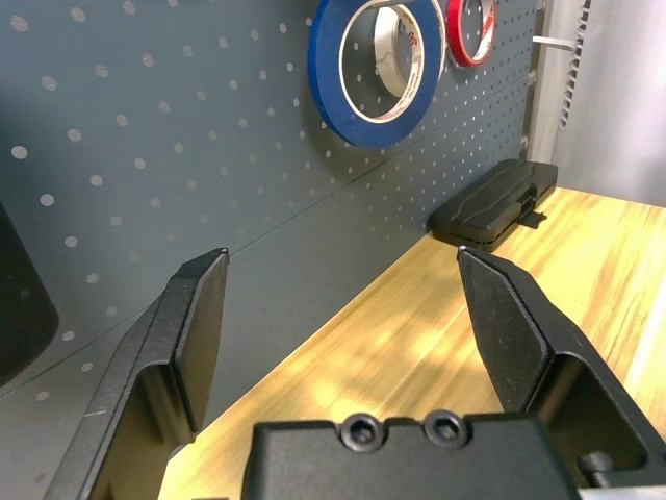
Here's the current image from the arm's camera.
- From the camera, how far is the surface at (438,214)?
- ~53 centimetres
- Where along the depth axis is the surface at (308,139), counting from the camera?
- ~32 centimetres
- Is the surface at (650,301) at a shallower depth than the surface at (54,39)? Reply YES or NO.
- NO
- Can you tell me whether the surface at (532,343) or the surface at (36,479) is closer to the camera?
- the surface at (532,343)
